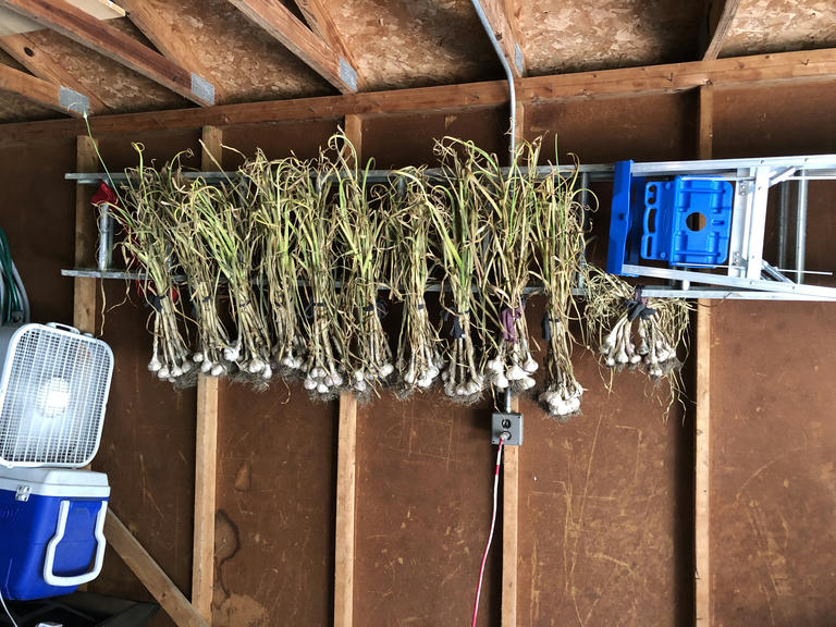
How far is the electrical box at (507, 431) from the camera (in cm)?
202.7
